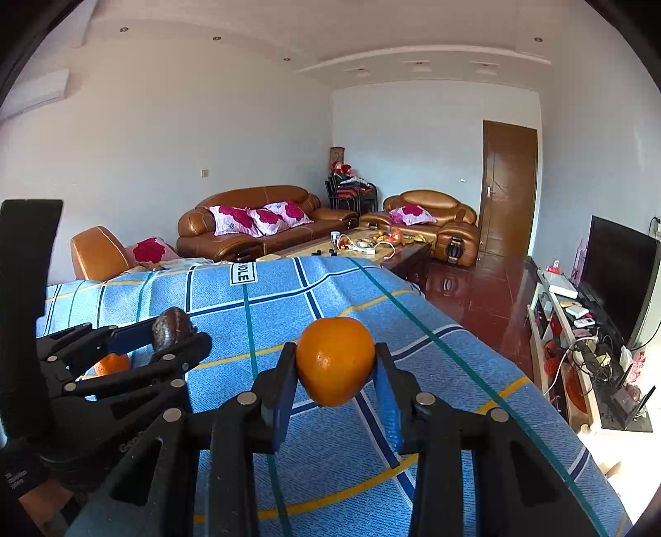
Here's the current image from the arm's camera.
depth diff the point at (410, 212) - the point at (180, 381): 297 centimetres
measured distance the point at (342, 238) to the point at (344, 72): 325 centimetres
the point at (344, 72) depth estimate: 297 centimetres
